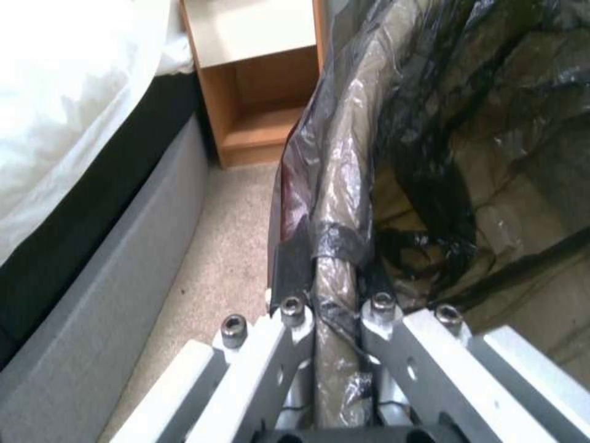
(1) Which of the spot at (206, 137) or the spot at (98, 288) is the shorter distance from the camera?
[a] the spot at (206, 137) [b] the spot at (98, 288)
Solution: b
(2) For this image, is the spot at (68, 400) less than 20 centimeters away from the camera?
[a] No [b] Yes
Solution: a
(3) what is distance of the spot at (181, 26) to the camera
[a] 147 centimeters [b] 88 centimeters
Solution: b
(4) Estimate how far from the lens the spot at (103, 191) is.
[a] 55 centimeters [b] 82 centimeters
Solution: a
(5) Judging by depth only, is the spot at (68, 64) nearer to the viewer than the spot at (274, 116)?
[a] Yes [b] No
Solution: a
(6) How long would a straight line from the spot at (206, 137) to the spot at (181, 26) be?
[a] 57 centimeters [b] 29 centimeters [c] 41 centimeters
Solution: b
